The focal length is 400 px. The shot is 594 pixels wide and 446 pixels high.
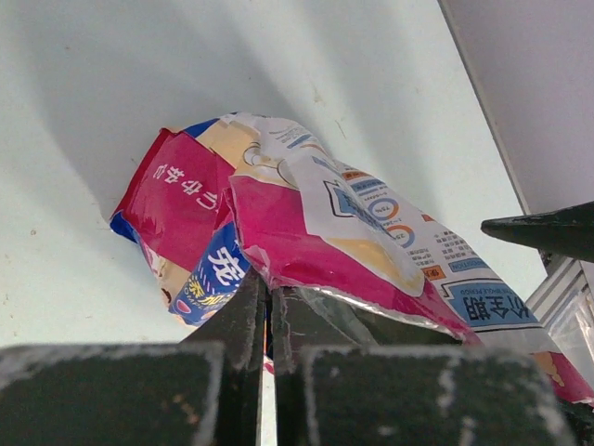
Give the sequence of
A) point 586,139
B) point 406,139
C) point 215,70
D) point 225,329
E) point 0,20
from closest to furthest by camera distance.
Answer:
point 225,329 → point 0,20 → point 215,70 → point 406,139 → point 586,139

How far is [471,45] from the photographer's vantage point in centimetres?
62.9

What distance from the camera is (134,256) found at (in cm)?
36.6

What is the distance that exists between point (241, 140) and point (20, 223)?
204 mm

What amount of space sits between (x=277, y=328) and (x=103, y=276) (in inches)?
12.45

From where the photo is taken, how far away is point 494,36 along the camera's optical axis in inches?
23.89

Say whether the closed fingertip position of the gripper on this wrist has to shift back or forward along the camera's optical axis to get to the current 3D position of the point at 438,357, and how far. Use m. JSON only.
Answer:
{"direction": "back", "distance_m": 0.115}

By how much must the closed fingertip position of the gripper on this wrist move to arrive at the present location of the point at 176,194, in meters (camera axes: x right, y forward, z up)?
(-0.080, 0.147, 0.039)

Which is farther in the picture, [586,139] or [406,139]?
[586,139]

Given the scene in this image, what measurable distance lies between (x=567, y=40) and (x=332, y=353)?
2.206ft

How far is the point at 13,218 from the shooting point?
319 mm

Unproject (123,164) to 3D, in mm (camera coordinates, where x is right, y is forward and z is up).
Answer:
(-161, 362, 54)

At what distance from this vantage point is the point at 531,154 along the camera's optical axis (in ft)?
2.19

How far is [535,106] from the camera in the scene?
0.62m

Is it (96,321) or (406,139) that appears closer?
(96,321)

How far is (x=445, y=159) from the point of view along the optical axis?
0.57m

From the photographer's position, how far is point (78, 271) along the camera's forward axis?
343mm

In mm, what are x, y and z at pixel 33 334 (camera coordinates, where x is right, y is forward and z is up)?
(-224, 326, -95)

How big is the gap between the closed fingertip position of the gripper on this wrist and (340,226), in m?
0.03

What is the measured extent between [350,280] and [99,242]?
0.959ft

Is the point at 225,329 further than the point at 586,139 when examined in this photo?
No

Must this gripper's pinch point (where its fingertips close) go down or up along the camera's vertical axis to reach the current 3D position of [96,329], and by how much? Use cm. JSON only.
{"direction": "down", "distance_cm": 7.8}

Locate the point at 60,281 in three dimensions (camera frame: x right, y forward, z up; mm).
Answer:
(-206, 336, -51)

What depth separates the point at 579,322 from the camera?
2.357ft

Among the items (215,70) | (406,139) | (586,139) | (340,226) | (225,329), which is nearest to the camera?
(225,329)

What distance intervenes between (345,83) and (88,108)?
0.947ft

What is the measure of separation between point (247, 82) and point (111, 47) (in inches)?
5.31
